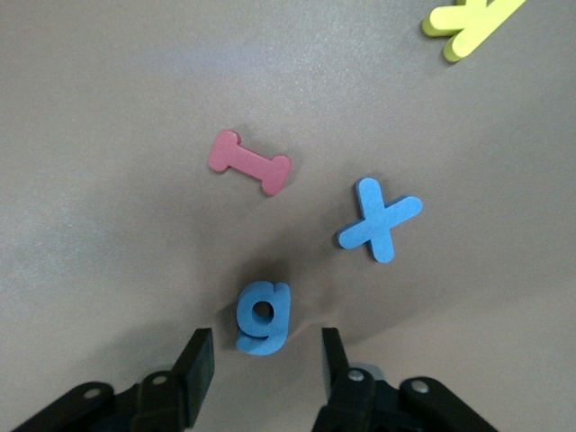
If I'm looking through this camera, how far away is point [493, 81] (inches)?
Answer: 5.5 inches
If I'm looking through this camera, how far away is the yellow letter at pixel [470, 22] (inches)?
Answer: 5.0 inches
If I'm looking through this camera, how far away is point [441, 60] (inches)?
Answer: 5.4 inches
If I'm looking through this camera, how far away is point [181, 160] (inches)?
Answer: 5.7 inches
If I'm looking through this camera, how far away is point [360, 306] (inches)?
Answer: 6.3 inches
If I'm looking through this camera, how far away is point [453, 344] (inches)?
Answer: 6.5 inches
